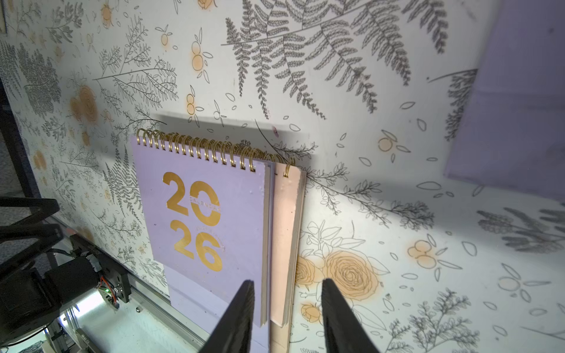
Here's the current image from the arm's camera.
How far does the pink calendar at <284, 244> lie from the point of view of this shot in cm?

14.8 centimetres

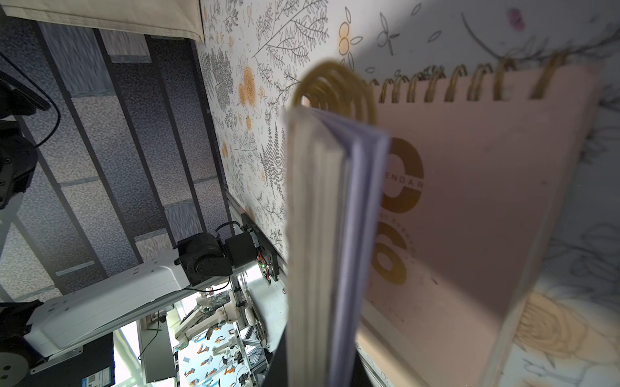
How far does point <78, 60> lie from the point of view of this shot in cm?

46.9 centimetres

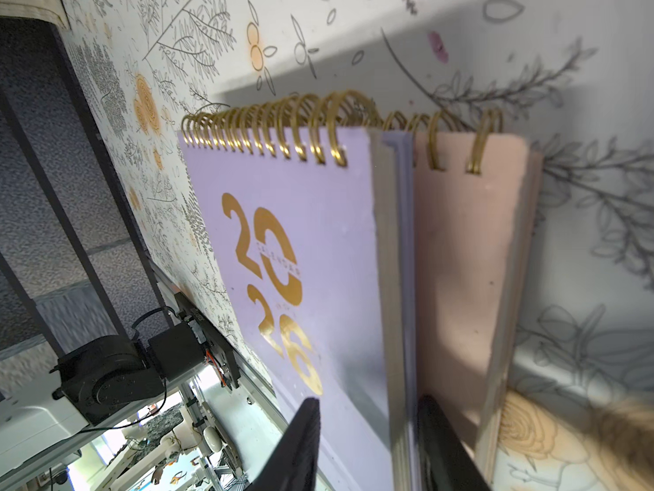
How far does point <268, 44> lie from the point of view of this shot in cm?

12.4 centimetres

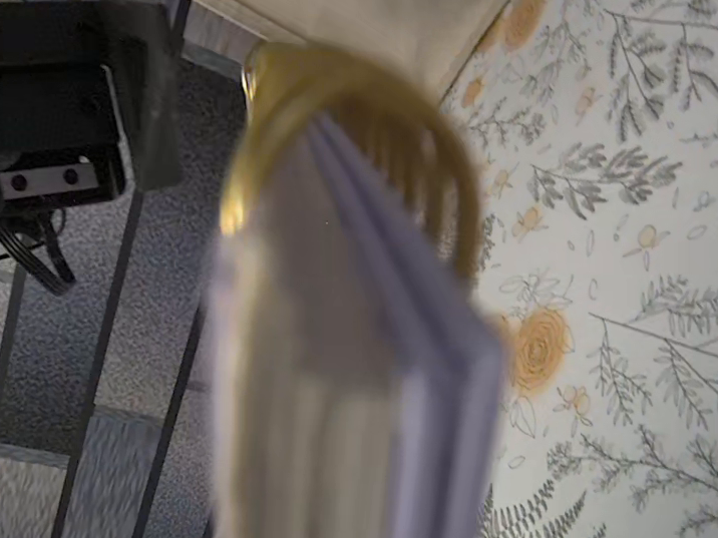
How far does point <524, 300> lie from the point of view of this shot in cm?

39.0 centimetres

